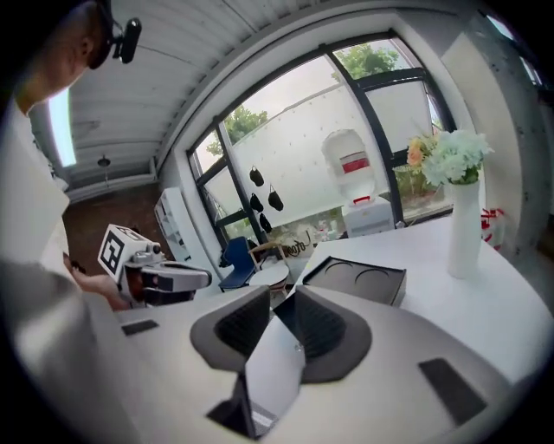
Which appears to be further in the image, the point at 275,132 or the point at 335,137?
the point at 275,132

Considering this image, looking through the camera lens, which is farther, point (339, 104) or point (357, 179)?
point (339, 104)

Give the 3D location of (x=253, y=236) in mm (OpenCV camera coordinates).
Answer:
(-426, 254, 1995)

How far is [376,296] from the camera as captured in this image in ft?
0.701

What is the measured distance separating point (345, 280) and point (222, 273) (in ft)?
7.525

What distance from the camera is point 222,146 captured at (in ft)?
5.432

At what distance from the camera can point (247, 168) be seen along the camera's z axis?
5.443ft

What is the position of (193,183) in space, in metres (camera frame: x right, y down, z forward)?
(-1.565, -0.658, 2.044)

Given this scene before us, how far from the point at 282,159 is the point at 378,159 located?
1028mm

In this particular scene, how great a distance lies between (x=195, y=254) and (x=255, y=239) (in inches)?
39.43

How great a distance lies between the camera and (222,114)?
1.533 metres

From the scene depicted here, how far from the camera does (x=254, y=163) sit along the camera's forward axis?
1.590 m

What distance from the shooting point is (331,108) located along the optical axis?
3.496ft

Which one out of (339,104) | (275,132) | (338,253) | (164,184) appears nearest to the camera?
(338,253)

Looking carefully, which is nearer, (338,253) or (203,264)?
(338,253)

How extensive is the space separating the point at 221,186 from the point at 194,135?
1.010 m

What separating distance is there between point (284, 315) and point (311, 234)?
118.4 cm

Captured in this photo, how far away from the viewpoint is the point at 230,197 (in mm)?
1977

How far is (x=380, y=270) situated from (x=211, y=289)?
2.301 meters

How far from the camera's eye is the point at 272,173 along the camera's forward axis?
5.048 ft

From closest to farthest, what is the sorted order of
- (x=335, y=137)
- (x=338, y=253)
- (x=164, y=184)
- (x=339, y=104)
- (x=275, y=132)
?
(x=338, y=253), (x=335, y=137), (x=339, y=104), (x=275, y=132), (x=164, y=184)

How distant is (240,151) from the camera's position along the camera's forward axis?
5.348ft

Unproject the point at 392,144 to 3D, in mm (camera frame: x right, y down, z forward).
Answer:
(1092, -737, 929)
